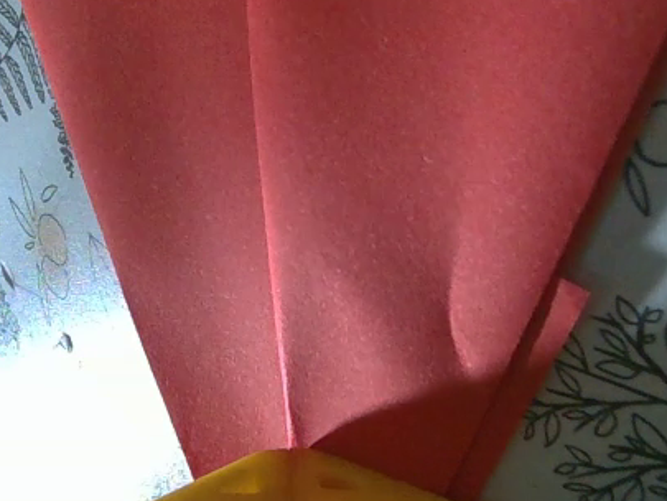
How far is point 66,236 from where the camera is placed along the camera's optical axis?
11.8cm

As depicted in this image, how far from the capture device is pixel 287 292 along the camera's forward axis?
84 millimetres

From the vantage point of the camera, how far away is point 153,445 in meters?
0.12

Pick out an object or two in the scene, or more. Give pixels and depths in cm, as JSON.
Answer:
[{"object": "paper", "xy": [414, 140], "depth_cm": 6.8}]

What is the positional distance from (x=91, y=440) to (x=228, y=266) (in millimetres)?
67

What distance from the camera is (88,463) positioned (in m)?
0.14

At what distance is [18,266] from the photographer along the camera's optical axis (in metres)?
0.13

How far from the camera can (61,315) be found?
0.416ft

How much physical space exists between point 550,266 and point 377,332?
0.02 meters

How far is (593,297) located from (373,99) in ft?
0.10

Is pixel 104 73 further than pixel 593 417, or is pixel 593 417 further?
pixel 104 73

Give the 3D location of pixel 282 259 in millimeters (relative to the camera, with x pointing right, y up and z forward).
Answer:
(-7, -1, 83)

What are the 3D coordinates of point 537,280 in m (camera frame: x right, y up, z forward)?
(0.020, -0.003, 0.064)

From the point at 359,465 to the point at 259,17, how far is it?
0.190 feet

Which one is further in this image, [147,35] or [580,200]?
[147,35]

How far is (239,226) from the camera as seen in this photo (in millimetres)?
87

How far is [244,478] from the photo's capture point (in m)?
0.08

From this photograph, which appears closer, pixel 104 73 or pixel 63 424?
pixel 104 73
